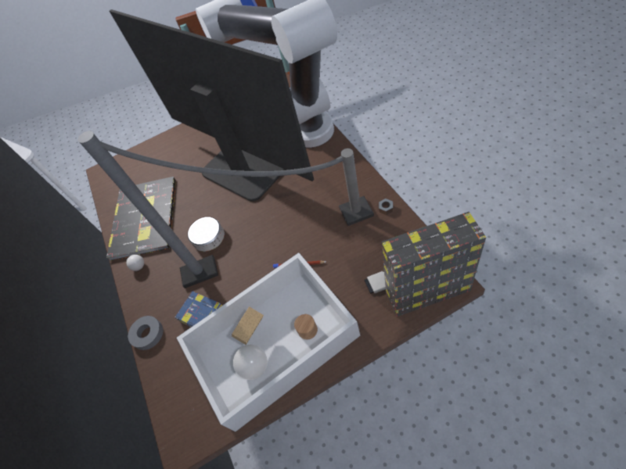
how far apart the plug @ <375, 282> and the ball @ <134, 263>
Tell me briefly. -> Straight-line distance, the plug @ <375, 282> to the ball @ <134, 263>: 22.8 inches.
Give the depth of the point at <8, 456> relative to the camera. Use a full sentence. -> From the viewpoint of this photo, the point at <8, 456> is 24.0 inches away.
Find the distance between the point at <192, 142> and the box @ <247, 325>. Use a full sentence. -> The distance from the point at <192, 142> to the box @ <247, 325> is 27.2 inches.
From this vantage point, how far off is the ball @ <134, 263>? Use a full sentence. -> The ball @ <134, 263> lies at roughly 39.9 inches from the camera.
